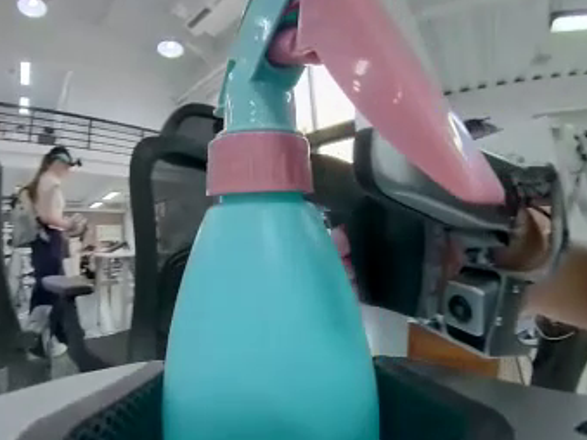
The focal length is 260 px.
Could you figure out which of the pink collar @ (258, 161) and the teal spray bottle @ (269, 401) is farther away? Ranking the pink collar @ (258, 161) and the teal spray bottle @ (269, 401) by depth, the farther comes out as the pink collar.
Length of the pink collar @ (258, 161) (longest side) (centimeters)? The true length of the pink collar @ (258, 161), not its pixel size, is 4 centimeters.
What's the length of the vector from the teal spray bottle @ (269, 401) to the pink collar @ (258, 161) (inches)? A straight line from the teal spray bottle @ (269, 401) to the pink collar @ (258, 161) would be 3 inches long.
